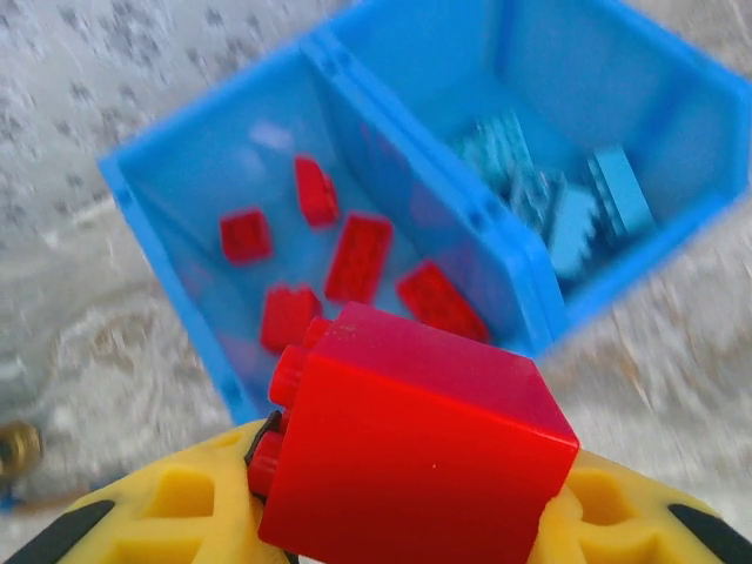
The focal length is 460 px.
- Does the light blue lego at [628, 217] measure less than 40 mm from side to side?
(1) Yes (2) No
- (1)
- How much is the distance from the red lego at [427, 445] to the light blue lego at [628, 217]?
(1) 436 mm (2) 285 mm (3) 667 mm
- (2)
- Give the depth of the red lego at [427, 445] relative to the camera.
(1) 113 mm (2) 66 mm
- (2)
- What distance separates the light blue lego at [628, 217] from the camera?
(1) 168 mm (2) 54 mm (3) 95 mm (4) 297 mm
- (4)
